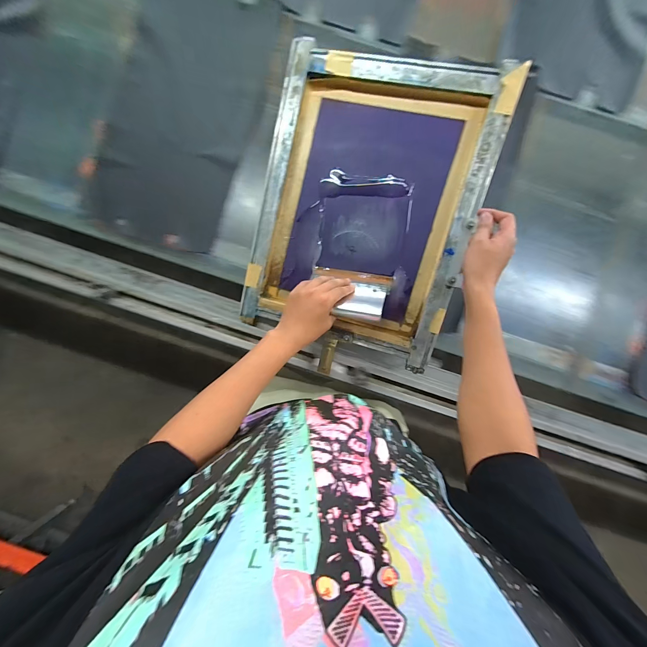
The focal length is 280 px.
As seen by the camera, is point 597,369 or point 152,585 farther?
point 597,369

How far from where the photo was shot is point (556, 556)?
22.2cm

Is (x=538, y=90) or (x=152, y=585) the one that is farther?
(x=538, y=90)

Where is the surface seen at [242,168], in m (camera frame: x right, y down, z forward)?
(-0.179, -0.341, 0.625)

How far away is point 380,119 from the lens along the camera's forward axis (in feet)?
1.777

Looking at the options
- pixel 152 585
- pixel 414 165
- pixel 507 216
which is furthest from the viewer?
pixel 414 165

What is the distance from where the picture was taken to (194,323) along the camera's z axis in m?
0.625

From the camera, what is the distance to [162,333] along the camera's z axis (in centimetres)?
142.3

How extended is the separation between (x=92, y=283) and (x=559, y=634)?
0.808 m

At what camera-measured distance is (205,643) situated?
0.150 meters

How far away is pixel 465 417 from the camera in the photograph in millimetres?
401

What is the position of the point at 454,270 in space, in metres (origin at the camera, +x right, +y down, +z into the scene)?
(0.234, -0.094, 0.505)

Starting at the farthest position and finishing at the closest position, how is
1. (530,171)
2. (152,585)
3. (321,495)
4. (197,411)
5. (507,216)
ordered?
1. (530,171)
2. (507,216)
3. (197,411)
4. (321,495)
5. (152,585)

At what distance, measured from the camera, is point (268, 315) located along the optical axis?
608 millimetres

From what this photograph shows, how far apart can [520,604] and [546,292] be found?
62.8 centimetres

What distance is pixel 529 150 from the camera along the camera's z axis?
1.993ft

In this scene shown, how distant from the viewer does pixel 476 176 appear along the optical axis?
1.594ft

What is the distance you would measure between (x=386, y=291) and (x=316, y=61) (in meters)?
0.433

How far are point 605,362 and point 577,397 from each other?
97mm

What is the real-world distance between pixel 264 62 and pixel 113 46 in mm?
326

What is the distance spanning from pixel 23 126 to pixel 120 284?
0.424 metres

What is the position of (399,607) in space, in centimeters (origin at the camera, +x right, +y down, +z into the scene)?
(4.6, 17.4, 17.4)

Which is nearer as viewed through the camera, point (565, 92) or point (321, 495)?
point (321, 495)
